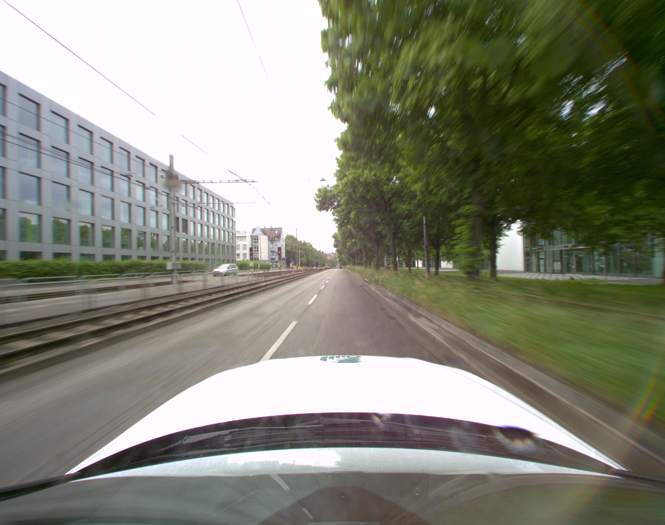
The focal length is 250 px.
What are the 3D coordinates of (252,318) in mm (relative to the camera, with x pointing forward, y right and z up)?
(7053, -2387, -1617)

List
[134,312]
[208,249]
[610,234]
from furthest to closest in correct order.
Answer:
[208,249] → [610,234] → [134,312]

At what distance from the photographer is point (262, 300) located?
1086cm

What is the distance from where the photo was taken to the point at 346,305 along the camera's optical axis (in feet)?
30.3

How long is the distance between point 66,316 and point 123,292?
766 cm

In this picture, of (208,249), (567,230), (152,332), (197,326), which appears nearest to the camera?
(152,332)

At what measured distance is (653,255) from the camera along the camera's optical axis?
1713cm

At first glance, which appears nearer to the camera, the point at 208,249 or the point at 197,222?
the point at 197,222

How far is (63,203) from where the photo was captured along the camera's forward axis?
87.5 feet

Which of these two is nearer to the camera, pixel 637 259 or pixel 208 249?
pixel 637 259

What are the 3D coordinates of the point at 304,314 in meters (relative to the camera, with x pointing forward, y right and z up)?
(7.71, -1.01, -1.63)

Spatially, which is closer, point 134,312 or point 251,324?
point 251,324

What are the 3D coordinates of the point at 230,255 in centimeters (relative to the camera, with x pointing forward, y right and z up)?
(6394, -2752, 146)

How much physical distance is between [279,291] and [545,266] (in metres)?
43.2

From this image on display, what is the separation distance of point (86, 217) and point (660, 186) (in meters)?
43.9

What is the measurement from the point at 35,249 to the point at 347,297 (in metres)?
30.9

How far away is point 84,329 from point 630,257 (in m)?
47.6

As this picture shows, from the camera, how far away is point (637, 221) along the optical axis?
1494cm

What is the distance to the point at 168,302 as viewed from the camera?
32.5ft

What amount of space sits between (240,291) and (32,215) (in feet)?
81.5

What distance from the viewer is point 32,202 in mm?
23443

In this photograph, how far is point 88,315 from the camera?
7.67m

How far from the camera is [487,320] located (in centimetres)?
391
